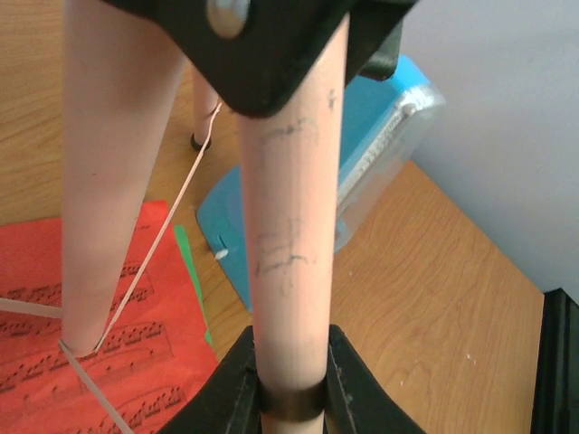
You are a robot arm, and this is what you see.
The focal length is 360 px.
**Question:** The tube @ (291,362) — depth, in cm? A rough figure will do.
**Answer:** Approximately 6 cm.

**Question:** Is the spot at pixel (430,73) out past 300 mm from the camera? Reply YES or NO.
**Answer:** YES

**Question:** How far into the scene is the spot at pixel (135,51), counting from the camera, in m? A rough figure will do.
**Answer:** 0.07 m, roughly.

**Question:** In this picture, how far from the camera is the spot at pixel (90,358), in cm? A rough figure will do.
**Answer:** The spot at pixel (90,358) sits about 22 cm away.

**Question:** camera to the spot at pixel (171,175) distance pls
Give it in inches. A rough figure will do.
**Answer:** It's 13 in away.

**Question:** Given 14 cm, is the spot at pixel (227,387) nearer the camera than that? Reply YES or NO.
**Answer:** YES

